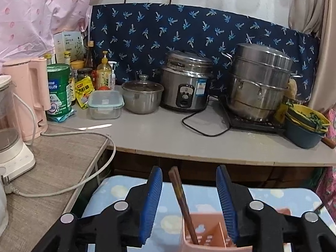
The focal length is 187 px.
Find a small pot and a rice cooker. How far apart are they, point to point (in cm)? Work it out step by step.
Small pot: at (142, 96), depth ~ 74.9 cm
Rice cooker: at (186, 85), depth ~ 79.6 cm
Offset across the image ~ 18.8 cm
Depth offset = 79.6 - 74.9 = 4.7 cm
Distance = sqrt(offset across the image**2 + depth offset**2) = sqrt(18.8**2 + 4.7**2) = 19.4 cm
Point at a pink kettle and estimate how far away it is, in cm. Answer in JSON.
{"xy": [31, 99], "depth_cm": 39.9}
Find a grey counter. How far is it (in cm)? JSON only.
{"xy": [219, 140], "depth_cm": 68.9}
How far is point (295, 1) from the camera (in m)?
0.927
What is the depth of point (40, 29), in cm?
51.7
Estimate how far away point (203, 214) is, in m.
0.253
